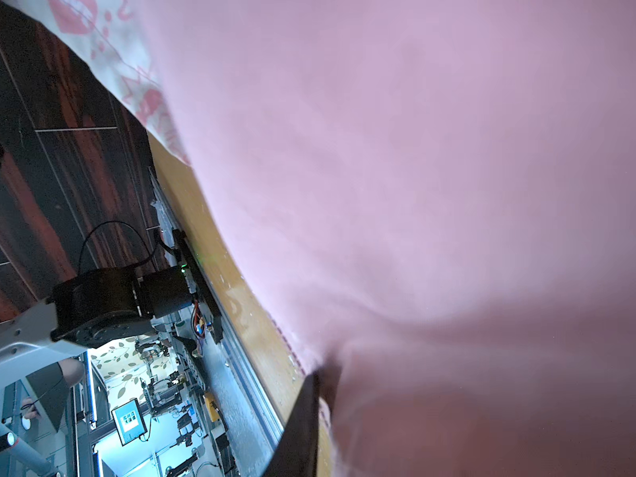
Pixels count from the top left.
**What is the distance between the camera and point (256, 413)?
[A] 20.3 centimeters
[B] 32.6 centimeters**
B

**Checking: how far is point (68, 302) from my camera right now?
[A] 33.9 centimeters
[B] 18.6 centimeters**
A

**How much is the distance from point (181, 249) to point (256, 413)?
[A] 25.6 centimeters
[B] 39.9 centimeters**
A

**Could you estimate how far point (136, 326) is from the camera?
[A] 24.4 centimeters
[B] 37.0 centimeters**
B

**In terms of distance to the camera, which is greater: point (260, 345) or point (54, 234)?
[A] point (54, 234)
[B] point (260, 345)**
A

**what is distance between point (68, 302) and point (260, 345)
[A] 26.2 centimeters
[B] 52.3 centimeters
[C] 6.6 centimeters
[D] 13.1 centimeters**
A

